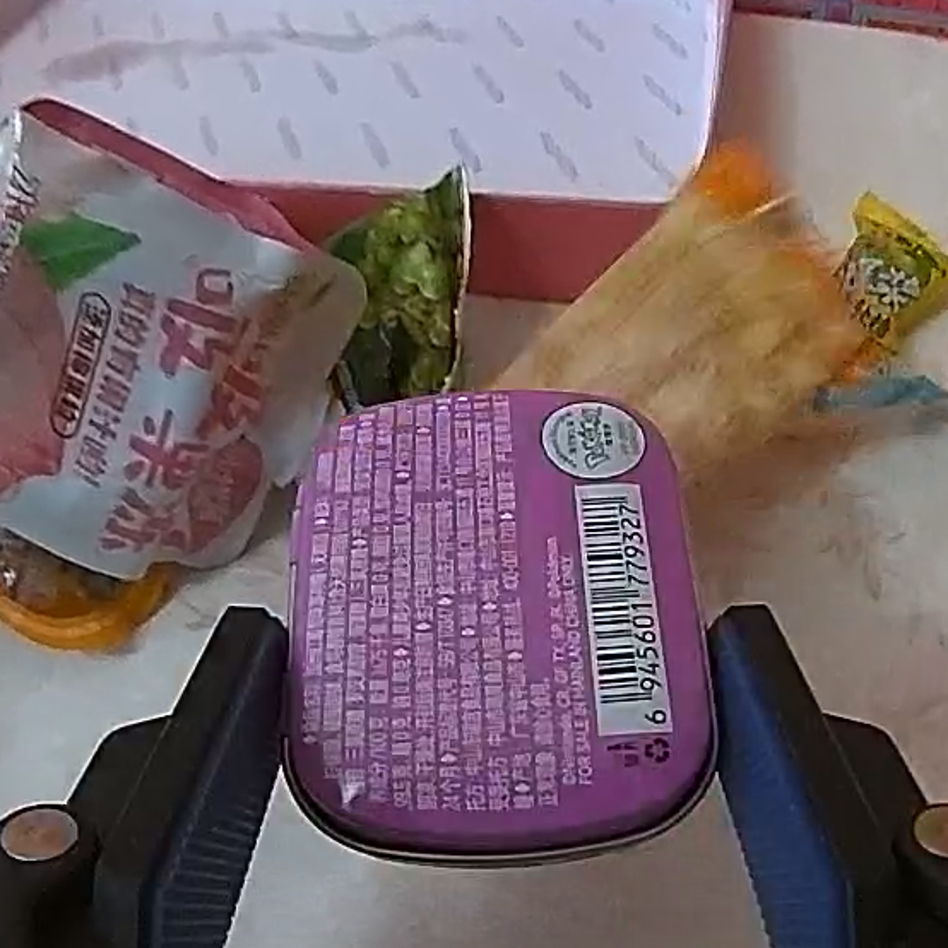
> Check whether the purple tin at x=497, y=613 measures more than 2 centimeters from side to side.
yes
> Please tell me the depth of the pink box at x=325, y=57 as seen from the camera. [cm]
approximately 33.6 centimeters
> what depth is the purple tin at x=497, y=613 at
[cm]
approximately 11.3 centimeters
